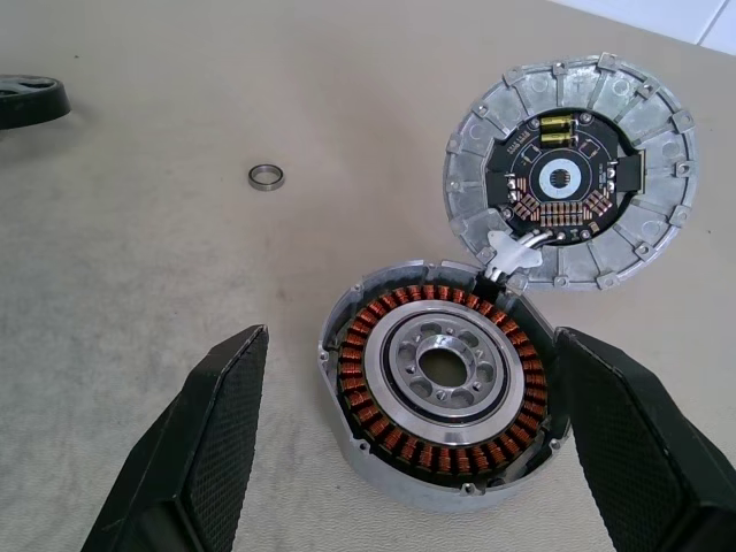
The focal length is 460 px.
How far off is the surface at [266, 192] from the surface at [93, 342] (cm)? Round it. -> 12
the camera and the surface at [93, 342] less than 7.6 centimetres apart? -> No.
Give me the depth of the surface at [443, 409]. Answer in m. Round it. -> 0.14
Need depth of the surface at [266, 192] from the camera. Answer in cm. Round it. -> 25
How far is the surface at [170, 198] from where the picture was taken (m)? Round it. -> 0.24
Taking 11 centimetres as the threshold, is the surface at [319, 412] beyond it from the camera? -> Yes.
